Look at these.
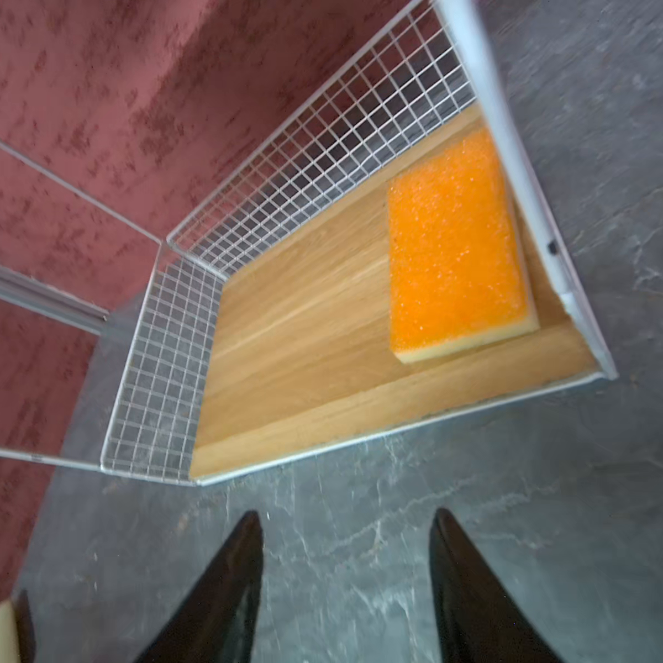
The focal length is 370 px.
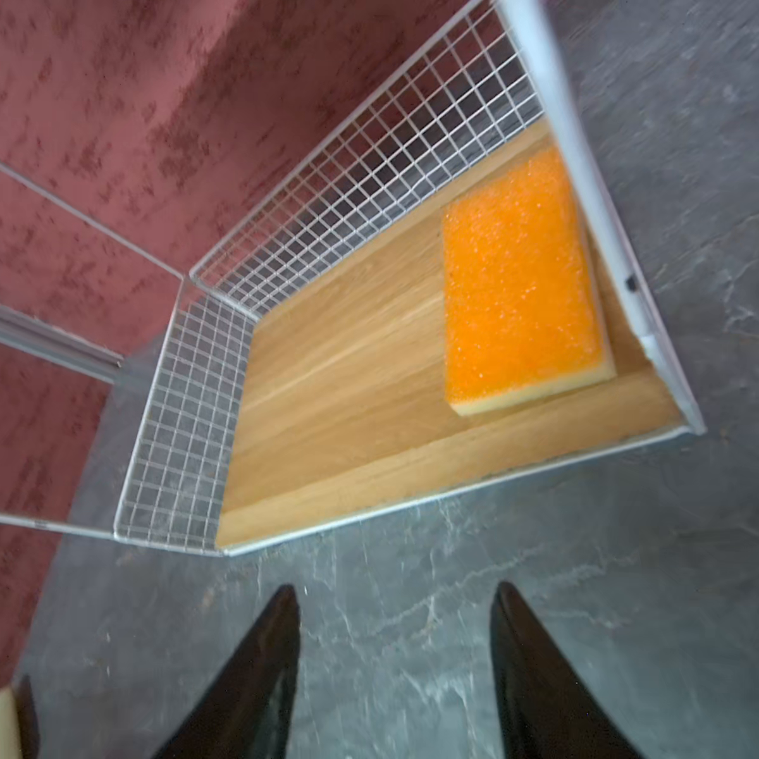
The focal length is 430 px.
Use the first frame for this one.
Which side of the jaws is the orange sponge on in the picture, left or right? Right
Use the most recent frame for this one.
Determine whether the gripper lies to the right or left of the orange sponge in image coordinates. Left
